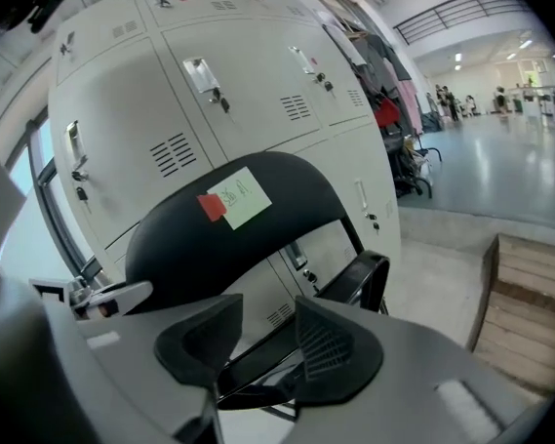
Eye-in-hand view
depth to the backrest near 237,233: 230 mm
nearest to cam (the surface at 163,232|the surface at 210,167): The surface at 163,232
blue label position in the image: Not found
